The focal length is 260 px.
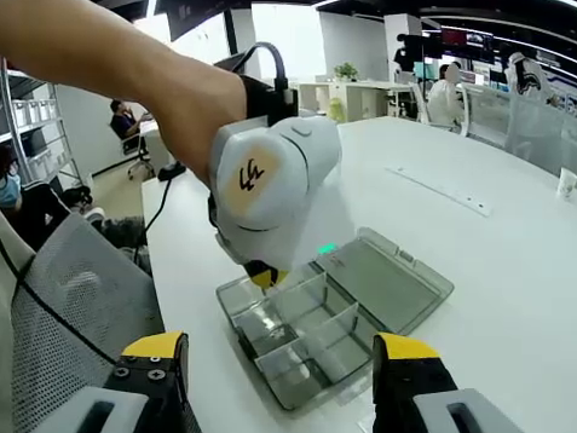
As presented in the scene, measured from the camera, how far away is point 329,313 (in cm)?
28.2

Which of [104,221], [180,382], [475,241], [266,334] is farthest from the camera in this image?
[104,221]

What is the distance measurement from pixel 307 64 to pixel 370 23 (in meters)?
2.191

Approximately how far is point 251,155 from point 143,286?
0.337 m

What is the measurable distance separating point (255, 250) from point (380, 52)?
262.30 inches

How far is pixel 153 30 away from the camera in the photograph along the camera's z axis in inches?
110.52

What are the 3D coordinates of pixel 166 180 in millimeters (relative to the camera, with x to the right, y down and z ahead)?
(-372, -112, 712)

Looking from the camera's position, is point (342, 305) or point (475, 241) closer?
point (342, 305)

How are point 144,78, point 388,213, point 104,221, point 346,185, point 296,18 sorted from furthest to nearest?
point 296,18, point 104,221, point 346,185, point 388,213, point 144,78

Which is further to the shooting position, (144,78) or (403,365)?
(144,78)

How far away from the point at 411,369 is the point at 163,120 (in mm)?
183

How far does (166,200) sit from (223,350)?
1.517 ft

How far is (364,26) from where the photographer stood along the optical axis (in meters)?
4.512

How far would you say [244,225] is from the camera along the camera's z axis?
96 mm

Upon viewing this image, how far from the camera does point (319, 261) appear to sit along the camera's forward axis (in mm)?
327

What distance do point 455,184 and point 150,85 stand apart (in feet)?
2.072

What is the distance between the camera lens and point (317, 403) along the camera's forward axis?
0.191 metres

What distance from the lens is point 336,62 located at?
468.2 centimetres

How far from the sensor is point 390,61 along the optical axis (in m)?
4.852

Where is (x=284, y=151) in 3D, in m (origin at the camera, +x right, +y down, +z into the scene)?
(-0.001, -0.023, 0.089)

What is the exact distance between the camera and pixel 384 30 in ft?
15.547

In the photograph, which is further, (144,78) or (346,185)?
(346,185)

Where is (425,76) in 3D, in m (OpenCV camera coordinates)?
(2.118, -2.127, 3.061)
